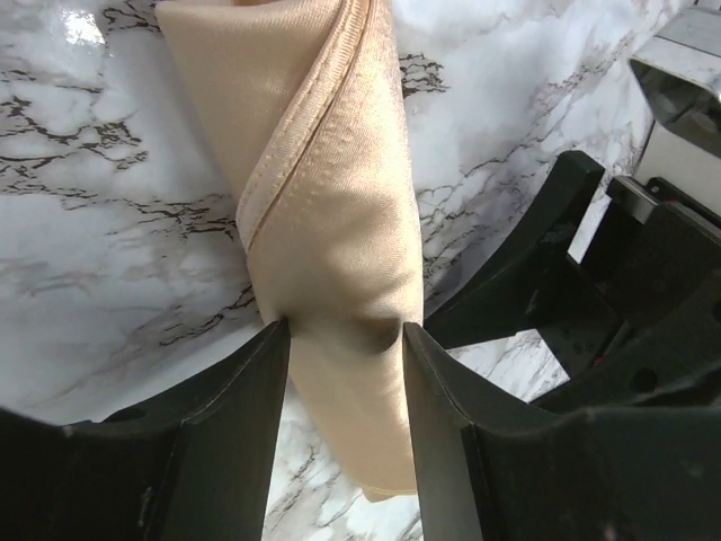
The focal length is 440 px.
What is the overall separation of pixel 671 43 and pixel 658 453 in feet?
0.54

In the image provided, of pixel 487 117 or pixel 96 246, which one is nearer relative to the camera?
pixel 96 246

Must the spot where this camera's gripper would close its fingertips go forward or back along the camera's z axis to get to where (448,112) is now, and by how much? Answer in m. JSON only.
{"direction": "forward", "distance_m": 0.040}

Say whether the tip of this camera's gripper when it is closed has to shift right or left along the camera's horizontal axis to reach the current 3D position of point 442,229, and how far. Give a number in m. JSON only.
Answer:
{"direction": "right", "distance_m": 0.045}

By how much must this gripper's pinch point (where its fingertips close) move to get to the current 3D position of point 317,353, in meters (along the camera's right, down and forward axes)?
(-0.010, 0.009, 0.009)

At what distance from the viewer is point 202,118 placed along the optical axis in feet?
0.38

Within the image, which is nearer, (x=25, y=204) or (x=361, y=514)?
(x=25, y=204)

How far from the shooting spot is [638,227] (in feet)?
0.63

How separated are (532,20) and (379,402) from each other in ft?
0.62

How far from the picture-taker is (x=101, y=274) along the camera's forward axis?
11.5cm

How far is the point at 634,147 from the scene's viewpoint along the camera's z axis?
1.220ft

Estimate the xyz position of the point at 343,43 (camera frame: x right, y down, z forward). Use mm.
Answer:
(-5, -55, 104)

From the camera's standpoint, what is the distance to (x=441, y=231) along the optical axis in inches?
8.55

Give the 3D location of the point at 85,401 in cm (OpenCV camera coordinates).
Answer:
(-8.0, 3.6, 12.5)

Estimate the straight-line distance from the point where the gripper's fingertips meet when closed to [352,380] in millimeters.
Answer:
26

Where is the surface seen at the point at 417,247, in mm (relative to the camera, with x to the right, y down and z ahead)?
(18, -9, 146)

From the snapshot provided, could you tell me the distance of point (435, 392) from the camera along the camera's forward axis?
86 millimetres

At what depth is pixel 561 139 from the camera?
10.76 inches

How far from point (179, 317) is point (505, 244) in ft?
0.49

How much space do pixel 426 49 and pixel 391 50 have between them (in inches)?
2.38

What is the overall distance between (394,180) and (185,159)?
5.8 cm

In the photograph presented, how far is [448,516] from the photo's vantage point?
68 millimetres

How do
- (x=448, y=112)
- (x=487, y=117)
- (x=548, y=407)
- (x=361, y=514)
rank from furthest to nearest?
(x=361, y=514), (x=487, y=117), (x=448, y=112), (x=548, y=407)

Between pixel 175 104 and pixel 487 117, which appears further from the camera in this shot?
pixel 487 117

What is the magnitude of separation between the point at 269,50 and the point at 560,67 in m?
0.20

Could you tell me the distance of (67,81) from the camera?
96 millimetres

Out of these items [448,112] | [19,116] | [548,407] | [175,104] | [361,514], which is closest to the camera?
[19,116]
